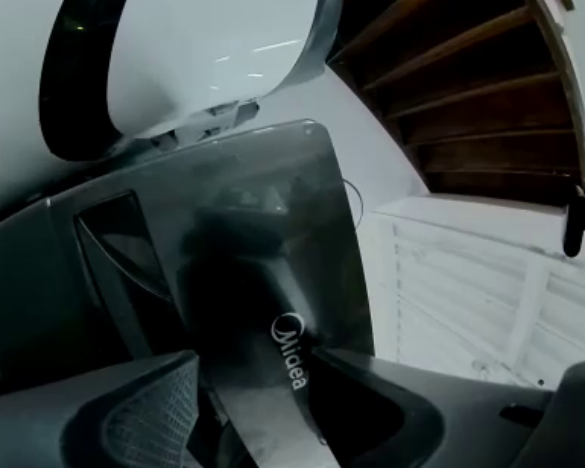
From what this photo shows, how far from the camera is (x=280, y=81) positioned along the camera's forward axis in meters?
0.366

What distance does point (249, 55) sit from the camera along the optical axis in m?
0.267

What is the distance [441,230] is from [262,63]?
1.949 m

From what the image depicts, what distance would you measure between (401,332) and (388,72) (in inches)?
119.09

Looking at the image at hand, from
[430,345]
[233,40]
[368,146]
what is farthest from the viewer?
[430,345]

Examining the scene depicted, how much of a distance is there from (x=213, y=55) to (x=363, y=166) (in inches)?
64.36

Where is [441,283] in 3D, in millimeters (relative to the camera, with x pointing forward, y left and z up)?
(2155, -1512, -485)

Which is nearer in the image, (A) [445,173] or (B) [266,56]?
(B) [266,56]

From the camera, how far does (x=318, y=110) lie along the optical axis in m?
1.489

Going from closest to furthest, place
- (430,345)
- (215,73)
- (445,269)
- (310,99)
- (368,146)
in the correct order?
(215,73)
(310,99)
(368,146)
(445,269)
(430,345)

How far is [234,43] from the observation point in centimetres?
23.9

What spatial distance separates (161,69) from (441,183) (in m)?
2.175

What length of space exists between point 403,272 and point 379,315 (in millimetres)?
822

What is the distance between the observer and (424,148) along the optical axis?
1.701m

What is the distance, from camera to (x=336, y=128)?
5.130 ft

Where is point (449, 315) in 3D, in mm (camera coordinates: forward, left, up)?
(2120, -1623, -812)

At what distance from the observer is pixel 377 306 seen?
10.258 feet

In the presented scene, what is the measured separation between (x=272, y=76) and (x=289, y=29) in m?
0.095

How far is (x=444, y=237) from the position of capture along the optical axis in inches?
79.38

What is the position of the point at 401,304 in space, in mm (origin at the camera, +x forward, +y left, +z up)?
(2843, -1432, -900)

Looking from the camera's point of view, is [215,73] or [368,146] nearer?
[215,73]

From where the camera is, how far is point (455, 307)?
2.033 m

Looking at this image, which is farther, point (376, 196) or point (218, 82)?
point (376, 196)
